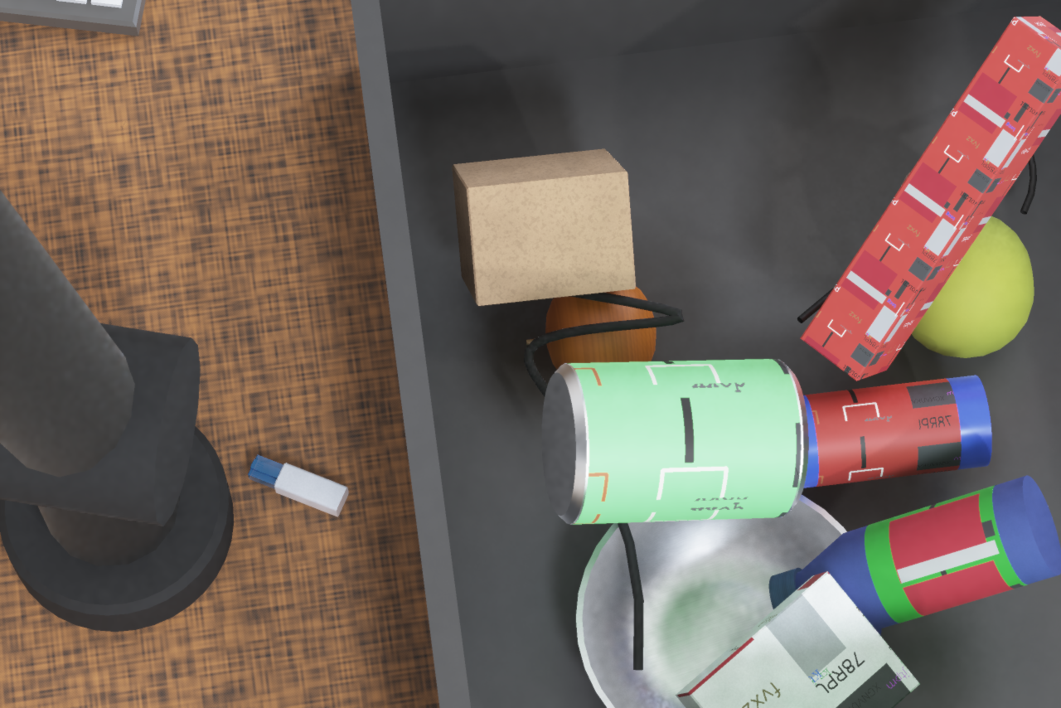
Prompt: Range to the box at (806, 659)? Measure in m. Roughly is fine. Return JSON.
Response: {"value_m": 1.4}

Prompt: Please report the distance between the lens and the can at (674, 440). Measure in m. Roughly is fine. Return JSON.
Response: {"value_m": 1.4}

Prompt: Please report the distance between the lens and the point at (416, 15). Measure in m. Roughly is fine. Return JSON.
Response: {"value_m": 1.5}

